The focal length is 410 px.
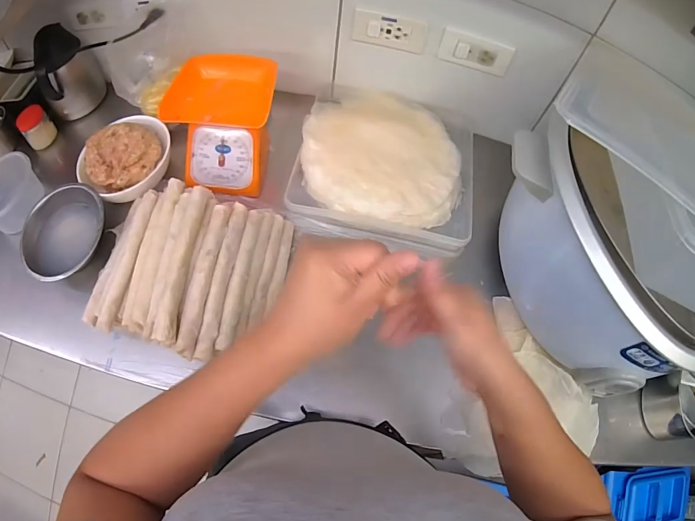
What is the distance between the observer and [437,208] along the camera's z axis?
65.7 centimetres

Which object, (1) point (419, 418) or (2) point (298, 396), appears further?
(2) point (298, 396)

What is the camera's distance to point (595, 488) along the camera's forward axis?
30.4 centimetres

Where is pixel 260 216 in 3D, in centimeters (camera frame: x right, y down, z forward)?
(-12.4, -6.4, 58.4)

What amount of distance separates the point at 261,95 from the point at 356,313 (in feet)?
1.35

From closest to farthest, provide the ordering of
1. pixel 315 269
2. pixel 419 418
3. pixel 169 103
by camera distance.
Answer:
pixel 315 269 → pixel 169 103 → pixel 419 418

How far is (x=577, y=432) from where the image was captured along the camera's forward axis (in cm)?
55.4

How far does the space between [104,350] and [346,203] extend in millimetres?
445

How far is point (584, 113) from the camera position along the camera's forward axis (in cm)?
34.9

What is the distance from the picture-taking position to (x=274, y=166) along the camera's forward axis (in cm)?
69.9

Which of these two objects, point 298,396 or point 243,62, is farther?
point 298,396

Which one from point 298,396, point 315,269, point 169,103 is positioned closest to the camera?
point 315,269

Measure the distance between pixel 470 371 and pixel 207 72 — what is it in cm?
54.7

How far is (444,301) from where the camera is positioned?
0.32 meters

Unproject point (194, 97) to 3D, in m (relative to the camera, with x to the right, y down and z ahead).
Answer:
(-0.222, -0.250, 0.553)

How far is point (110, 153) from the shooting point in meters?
0.59

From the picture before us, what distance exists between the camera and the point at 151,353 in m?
0.55

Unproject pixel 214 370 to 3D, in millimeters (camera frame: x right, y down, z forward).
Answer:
(-101, 82, 292)

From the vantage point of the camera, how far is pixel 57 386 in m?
1.27

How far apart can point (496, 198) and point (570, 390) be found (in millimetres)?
331

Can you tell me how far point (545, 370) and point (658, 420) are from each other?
316 mm

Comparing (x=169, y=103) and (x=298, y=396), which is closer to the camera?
(x=169, y=103)

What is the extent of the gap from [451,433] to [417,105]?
0.59m
